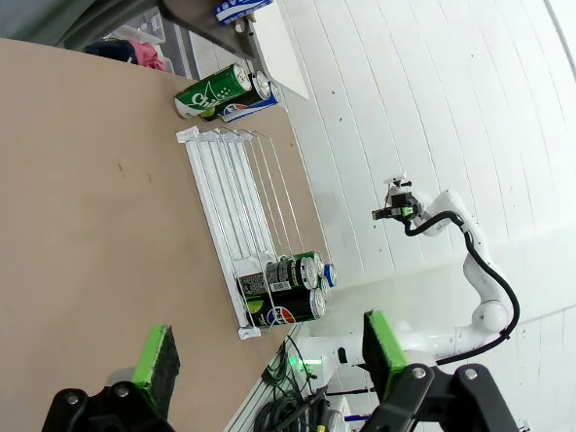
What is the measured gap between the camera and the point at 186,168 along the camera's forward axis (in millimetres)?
564

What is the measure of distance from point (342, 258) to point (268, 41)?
1122 mm

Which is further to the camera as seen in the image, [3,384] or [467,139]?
[467,139]

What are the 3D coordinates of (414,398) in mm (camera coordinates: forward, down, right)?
(88, 53, 37)

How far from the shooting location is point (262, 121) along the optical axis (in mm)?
949

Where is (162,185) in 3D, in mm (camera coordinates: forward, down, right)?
(499, -46, -186)

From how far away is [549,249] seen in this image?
1.43m

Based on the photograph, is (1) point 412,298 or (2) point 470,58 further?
(1) point 412,298

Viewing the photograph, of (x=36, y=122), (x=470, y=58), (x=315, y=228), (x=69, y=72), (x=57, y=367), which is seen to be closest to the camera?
(x=57, y=367)

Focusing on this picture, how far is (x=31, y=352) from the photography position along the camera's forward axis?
0.25 metres

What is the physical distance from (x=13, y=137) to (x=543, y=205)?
190.6cm

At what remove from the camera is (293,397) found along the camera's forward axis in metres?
1.02

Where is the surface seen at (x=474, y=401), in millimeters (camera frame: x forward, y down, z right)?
(84, 54, 55)

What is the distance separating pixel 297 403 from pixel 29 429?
3.019ft

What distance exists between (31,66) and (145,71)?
22.4 centimetres

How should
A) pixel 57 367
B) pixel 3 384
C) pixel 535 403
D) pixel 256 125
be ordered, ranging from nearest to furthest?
pixel 3 384 < pixel 57 367 < pixel 256 125 < pixel 535 403

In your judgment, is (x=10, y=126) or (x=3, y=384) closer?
(x=3, y=384)

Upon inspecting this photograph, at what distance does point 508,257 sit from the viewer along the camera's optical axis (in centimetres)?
152.0

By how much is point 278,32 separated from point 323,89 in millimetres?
387

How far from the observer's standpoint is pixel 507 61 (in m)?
1.33

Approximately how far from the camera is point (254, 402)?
0.85 metres

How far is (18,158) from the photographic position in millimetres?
281

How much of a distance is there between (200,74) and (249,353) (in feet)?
5.84
